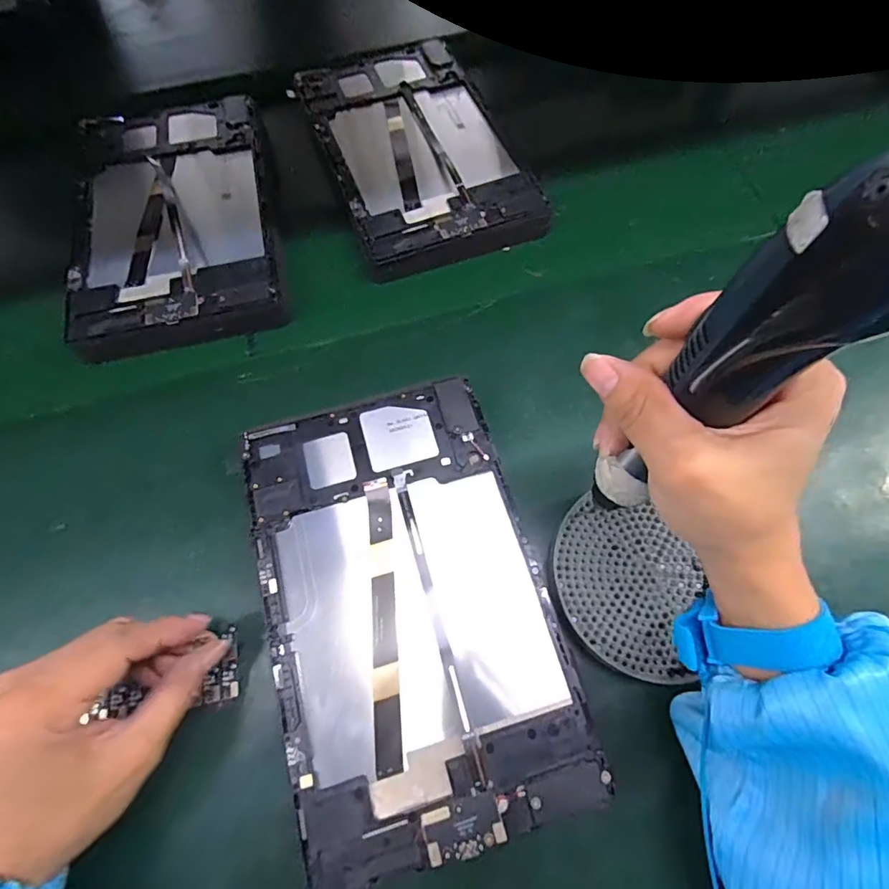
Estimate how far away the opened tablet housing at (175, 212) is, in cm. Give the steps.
Edges: (175, 107), (175, 348)
Physical size ≈ 18.8 cm
Apparent size = 348 - 107 = 241 px
Focal length ≈ 500 px
Depth = focal length * physical size / apparent size = 500 * 18.8 / 241 = 39.0 cm
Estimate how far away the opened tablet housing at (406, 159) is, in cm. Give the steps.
Edges: (381, 49), (470, 258)
Physical size ≈ 19.0 cm
Apparent size = sqrt((470 - 381)^2 + (258 - 49)^2) = 227 px
Depth = focal length * physical size / apparent size = 500 * 19.0 / 227 = 41.9 cm
